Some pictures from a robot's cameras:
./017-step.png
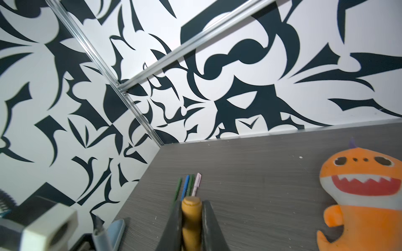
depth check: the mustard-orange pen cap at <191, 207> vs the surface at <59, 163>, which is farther surface at <59, 163>
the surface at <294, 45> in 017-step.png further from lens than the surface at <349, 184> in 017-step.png yes
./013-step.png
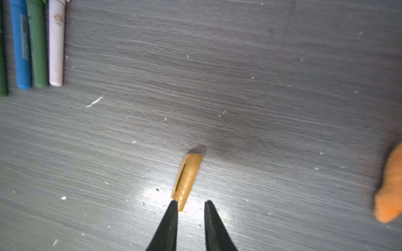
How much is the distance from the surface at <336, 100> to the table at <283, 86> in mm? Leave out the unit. 47
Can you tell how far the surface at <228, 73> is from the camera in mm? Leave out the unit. 137
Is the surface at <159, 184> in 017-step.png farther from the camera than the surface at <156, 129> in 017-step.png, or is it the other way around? surface at <156, 129> in 017-step.png
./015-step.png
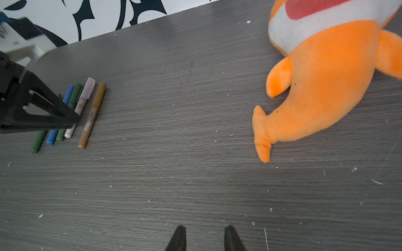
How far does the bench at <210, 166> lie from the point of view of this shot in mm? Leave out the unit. 208
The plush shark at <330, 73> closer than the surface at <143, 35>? yes
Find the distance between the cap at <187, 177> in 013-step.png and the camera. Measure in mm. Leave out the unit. 144
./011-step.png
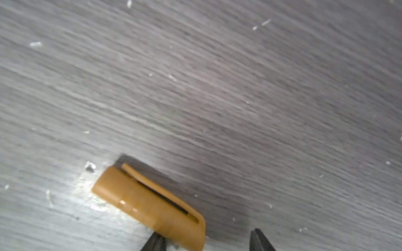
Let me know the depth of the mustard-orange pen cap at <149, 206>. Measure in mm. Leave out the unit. 85
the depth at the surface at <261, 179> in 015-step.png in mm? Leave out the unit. 181
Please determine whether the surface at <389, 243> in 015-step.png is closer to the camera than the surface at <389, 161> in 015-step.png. yes
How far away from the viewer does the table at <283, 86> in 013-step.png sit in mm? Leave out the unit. 132
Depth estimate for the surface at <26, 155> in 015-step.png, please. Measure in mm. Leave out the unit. 345
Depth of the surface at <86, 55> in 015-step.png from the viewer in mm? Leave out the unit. 492
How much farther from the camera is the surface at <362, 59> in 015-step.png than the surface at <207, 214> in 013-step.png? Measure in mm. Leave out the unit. 69
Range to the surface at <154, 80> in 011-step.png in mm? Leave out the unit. 86
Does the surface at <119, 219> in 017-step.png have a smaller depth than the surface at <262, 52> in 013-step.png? no
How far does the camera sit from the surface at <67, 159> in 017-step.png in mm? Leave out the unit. 587
